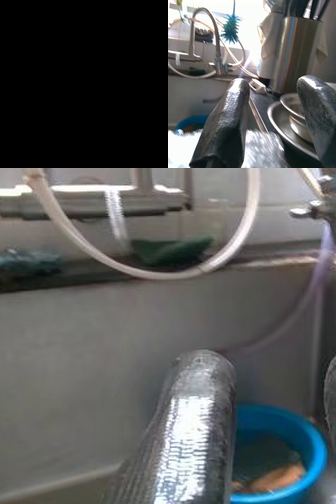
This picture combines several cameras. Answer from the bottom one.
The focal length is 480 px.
> What's the z-distance of the spot at <155, 317> from the camera?
Around 48.0 cm
> How far is the blue bowl at pixel <275, 470> from the spot at <190, 249>?
Around 24.0 cm
> how far away is the spot at <163, 196> from the camera in this shot
Around 46.2 cm
> Depth to the blue bowl at pixel <275, 470>, please.
Around 46.0 cm
> Find which of the spot at <137, 203> and the spot at <302, 363> lies farther from the camera.
The spot at <302, 363>
> Is the gap between the camera and the spot at <228, 200> smaller than 40 cm?
No
> The spot at <302, 363> to the spot at <155, 317>, how far?
Around 19.2 cm
